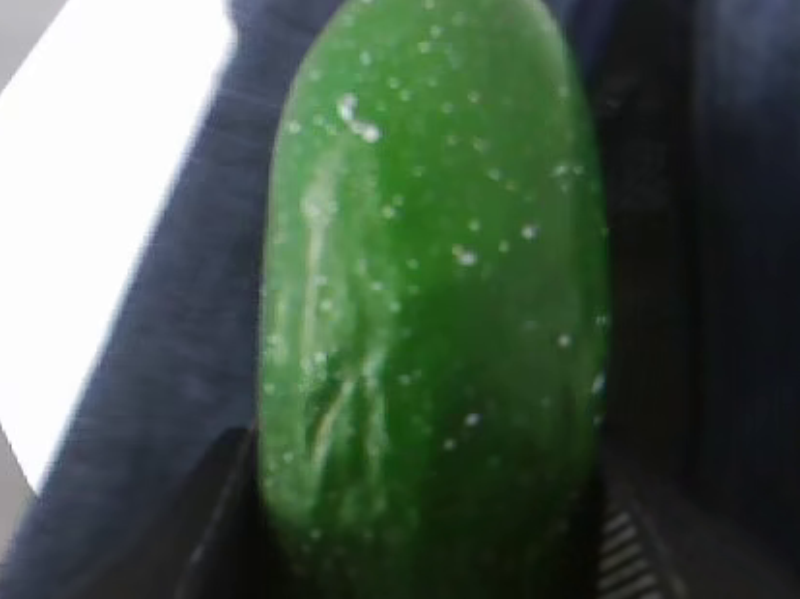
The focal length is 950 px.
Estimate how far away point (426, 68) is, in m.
0.09
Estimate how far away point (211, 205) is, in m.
0.13
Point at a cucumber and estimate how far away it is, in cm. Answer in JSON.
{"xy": [431, 244], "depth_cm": 9.0}
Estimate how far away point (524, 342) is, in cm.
9.3
